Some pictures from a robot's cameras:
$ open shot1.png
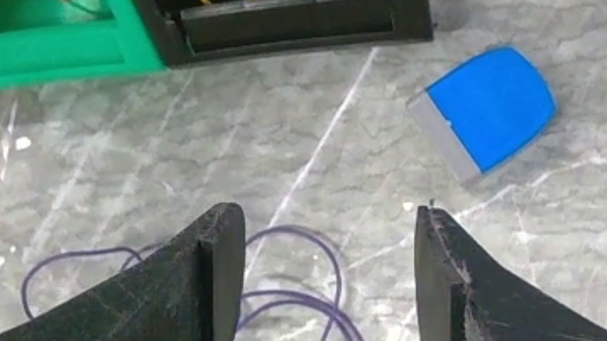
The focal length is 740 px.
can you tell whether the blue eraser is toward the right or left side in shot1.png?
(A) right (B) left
A
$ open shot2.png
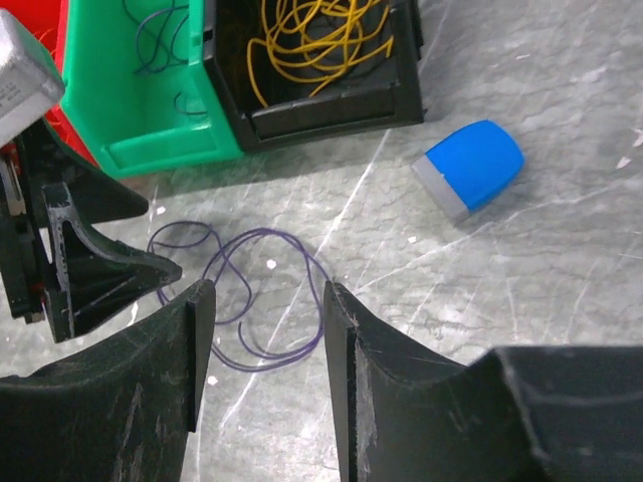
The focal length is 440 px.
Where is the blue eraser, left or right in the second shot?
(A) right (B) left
A
